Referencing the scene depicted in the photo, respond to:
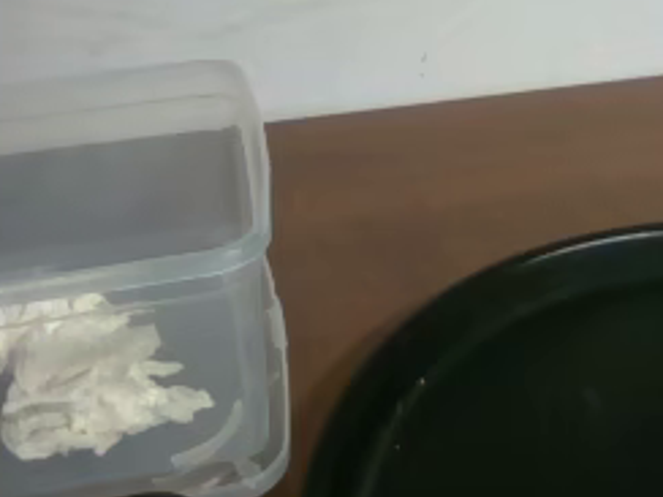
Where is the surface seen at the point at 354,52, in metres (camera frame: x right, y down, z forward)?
(0.017, -0.136, 0.610)

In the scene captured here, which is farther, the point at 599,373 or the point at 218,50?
the point at 218,50

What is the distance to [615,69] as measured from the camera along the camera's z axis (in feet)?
2.10

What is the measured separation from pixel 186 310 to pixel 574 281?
0.20 metres

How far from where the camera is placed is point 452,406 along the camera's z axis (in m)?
0.36

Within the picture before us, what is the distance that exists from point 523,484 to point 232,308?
12.5cm

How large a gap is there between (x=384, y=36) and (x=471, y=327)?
0.28m

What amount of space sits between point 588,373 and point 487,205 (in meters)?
0.16

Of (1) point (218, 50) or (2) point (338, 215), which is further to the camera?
(1) point (218, 50)

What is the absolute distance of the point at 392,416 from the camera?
1.162 ft

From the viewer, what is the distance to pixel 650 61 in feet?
2.10

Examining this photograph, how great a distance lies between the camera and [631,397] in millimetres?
353

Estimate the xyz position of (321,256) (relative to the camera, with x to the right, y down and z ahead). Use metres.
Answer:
(-0.005, 0.004, 0.472)

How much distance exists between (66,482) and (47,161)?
17.5cm

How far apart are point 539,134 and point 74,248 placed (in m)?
0.30

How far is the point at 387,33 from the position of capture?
60.7 cm

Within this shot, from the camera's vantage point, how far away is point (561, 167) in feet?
1.76

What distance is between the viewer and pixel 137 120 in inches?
16.79

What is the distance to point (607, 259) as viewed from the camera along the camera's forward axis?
0.41 m

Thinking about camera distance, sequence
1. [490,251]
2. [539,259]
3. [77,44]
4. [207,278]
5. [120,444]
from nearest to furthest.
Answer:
[207,278]
[120,444]
[539,259]
[490,251]
[77,44]

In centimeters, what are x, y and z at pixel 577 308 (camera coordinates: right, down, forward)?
(11.3, 2.7, 40.2)

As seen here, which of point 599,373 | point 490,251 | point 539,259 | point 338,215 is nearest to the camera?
point 599,373
